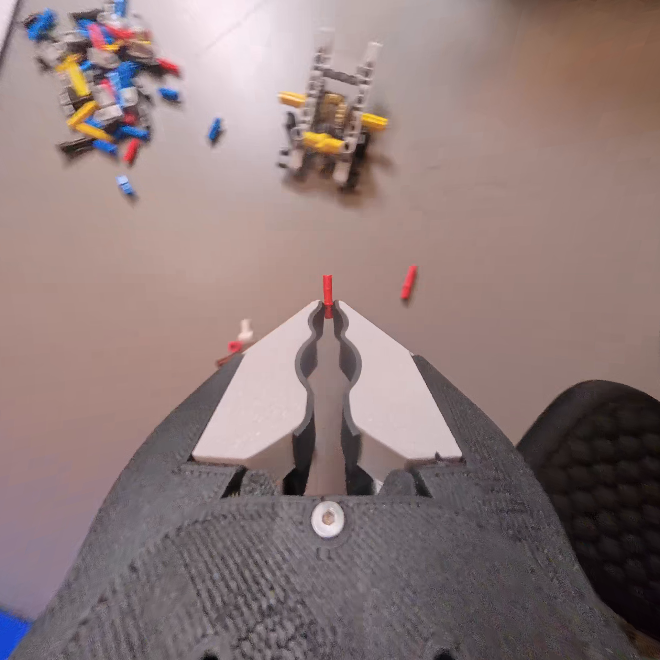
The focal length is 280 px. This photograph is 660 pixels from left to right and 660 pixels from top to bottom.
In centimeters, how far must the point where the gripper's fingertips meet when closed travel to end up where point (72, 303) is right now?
18.2

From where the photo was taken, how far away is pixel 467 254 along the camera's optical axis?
19.9 centimetres

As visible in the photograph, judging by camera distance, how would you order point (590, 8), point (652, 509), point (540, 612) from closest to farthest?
point (540, 612)
point (652, 509)
point (590, 8)

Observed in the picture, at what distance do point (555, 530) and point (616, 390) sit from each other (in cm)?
19.8

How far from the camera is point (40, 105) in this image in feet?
0.633

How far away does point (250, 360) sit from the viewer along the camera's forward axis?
0.306ft

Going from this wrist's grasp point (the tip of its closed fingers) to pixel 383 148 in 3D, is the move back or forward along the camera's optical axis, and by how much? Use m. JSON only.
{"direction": "forward", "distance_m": 0.047}

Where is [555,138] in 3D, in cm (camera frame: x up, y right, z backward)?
(14.0, 16.4, -20.2)

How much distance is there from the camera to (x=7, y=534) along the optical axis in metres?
0.188

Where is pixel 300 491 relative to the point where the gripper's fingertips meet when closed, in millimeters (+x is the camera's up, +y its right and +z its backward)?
(-128, -21, -41)

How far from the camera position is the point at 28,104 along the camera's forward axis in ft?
0.632

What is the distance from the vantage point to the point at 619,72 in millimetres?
203

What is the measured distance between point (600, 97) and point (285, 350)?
297mm

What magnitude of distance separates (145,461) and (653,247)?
32.4 cm

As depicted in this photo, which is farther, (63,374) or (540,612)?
(63,374)

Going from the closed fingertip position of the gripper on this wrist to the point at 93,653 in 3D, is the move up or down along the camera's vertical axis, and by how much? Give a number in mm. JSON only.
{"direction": "down", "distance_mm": 57}

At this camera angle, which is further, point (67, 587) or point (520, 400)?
point (520, 400)

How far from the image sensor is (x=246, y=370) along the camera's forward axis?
89mm

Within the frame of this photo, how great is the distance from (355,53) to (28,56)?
9.04 inches

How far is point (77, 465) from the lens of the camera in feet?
0.624

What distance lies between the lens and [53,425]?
0.190m

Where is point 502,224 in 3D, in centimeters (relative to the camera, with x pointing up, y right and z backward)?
(7.6, 12.4, -20.0)

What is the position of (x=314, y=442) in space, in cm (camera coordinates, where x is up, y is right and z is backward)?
(-7.8, -1.1, -19.3)

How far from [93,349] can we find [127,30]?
22.0 centimetres

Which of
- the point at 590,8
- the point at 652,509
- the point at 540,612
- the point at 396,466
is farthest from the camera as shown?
the point at 590,8

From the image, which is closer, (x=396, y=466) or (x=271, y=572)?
(x=271, y=572)

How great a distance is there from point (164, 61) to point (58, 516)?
321 mm
